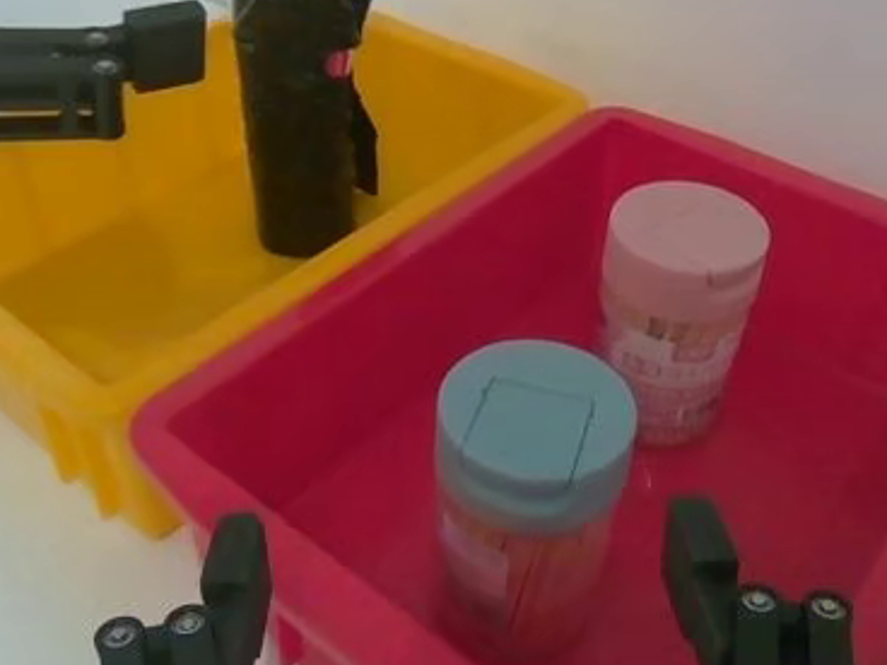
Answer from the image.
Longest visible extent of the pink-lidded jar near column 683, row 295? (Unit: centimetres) around 7.8 centimetres
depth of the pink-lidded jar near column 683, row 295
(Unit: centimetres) It's 28.3 centimetres away.
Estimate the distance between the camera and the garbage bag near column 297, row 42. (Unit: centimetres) The garbage bag near column 297, row 42 sits about 34.1 centimetres away.
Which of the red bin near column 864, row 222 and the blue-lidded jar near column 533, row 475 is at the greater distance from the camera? The red bin.
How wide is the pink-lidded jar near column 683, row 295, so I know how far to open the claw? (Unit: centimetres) Somewhere near 4.6 centimetres.
